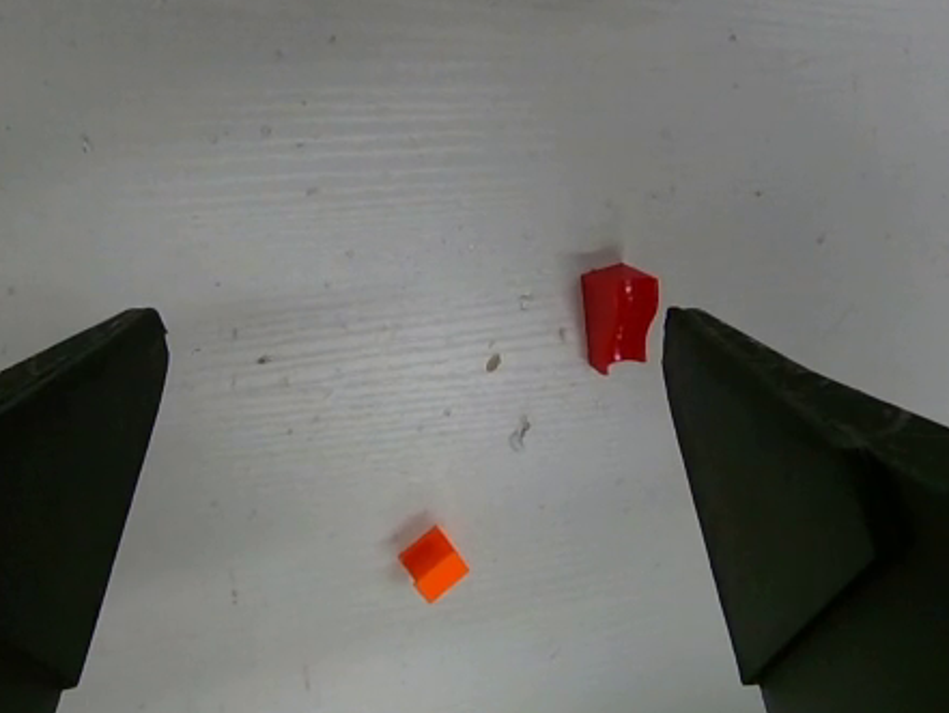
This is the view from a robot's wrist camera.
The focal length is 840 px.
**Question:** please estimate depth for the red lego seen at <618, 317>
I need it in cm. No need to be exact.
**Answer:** 26 cm

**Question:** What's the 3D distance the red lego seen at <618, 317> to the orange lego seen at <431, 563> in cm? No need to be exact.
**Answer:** 9 cm

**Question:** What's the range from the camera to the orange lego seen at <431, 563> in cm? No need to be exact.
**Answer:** 25 cm

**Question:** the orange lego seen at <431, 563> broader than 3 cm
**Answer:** no

